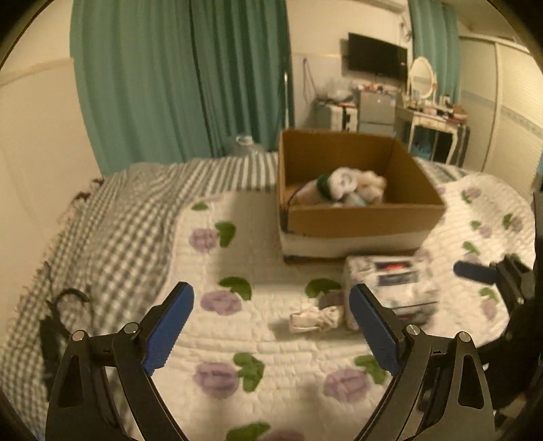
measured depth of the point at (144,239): 28 cm
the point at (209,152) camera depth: 201 cm
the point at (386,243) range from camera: 23 cm
